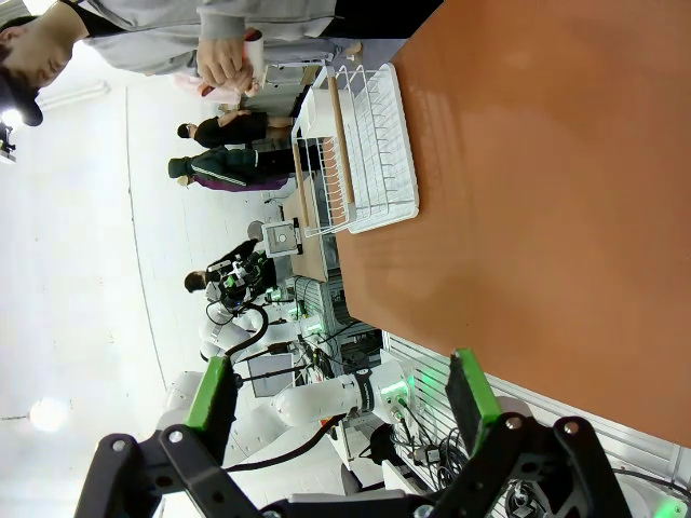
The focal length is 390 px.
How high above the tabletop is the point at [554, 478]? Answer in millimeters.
290 mm.
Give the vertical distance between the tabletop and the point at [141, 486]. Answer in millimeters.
406 mm.
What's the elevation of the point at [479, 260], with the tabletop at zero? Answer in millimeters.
0 mm.
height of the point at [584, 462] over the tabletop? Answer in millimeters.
291 mm.
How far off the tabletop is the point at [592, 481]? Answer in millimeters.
294 mm.
